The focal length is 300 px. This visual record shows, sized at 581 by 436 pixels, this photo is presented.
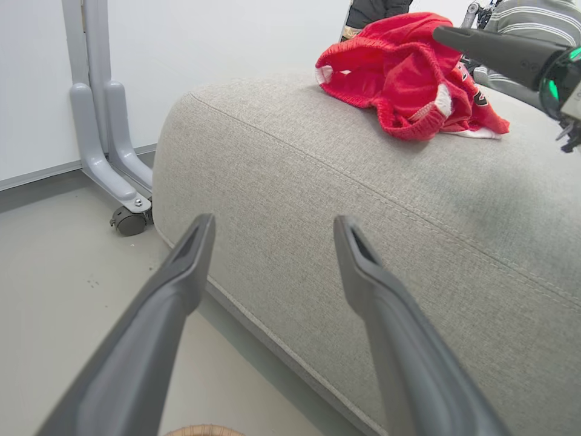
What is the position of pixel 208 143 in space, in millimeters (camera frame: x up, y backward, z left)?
(82, -320, 90)

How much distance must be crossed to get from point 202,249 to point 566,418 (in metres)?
0.290

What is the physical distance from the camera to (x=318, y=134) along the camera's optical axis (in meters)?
0.293

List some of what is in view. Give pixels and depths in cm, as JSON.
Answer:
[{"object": "seat", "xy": [422, 255], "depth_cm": 23.7}, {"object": "grey wheeled stand leg", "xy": [120, 182], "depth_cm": 56.4}]

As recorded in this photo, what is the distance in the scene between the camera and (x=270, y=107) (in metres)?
0.320

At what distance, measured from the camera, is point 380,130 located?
306 mm

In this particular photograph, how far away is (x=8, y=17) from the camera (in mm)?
376

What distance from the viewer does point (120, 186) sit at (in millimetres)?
559

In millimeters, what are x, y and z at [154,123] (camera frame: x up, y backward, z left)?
(227, -681, 327)

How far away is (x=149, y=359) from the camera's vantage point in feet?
0.196

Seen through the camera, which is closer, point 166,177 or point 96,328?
point 166,177

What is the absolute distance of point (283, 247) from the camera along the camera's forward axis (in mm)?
290

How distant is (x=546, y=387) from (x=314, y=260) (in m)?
0.186

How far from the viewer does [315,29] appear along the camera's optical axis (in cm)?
100.7

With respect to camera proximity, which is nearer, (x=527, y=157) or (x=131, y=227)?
(x=527, y=157)

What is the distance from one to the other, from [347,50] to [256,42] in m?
0.606

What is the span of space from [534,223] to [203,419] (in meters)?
0.410

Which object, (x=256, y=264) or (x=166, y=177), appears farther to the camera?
(x=166, y=177)
